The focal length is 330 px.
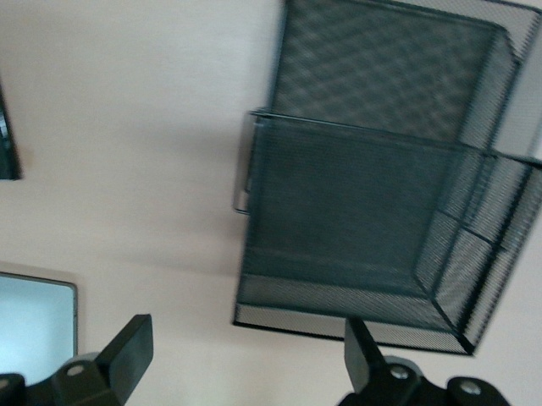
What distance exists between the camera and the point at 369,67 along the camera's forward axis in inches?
14.96

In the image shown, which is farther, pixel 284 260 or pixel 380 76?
pixel 284 260

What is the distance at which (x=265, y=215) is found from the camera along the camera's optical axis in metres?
0.435

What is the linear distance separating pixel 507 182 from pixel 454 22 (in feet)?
0.634

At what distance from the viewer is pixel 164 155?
0.412 metres

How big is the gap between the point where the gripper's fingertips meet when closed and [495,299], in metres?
0.266

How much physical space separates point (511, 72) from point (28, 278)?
65.1cm

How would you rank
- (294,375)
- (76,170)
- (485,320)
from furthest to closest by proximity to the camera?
(294,375), (76,170), (485,320)

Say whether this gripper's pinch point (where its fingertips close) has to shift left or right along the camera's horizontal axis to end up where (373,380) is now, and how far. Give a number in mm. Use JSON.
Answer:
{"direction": "right", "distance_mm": 43}

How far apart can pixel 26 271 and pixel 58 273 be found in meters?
0.045

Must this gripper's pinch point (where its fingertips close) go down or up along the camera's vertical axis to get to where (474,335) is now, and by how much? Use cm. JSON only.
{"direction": "down", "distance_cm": 7.2}

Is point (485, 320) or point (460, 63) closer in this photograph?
point (485, 320)

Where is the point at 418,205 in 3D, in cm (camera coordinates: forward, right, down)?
(43.2, 19.3, 0.2)

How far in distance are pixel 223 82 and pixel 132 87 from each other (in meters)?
0.109

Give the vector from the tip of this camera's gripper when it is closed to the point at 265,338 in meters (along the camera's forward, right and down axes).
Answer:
(0.339, -0.001, 0.147)

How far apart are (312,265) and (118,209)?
271 millimetres

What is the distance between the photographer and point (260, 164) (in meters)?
0.278

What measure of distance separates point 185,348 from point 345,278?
272mm

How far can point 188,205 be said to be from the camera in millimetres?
434

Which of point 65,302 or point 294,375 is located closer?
point 65,302

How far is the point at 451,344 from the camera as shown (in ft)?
1.098

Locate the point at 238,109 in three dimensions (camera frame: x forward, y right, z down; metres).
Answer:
(0.396, -0.042, -0.115)

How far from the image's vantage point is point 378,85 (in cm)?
38.7

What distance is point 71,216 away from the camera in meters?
0.437

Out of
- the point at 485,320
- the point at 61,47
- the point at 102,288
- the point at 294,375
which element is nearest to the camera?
the point at 485,320

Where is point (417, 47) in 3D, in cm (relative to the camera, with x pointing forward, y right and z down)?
(37.4, 16.7, -18.0)

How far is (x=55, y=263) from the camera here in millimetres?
459
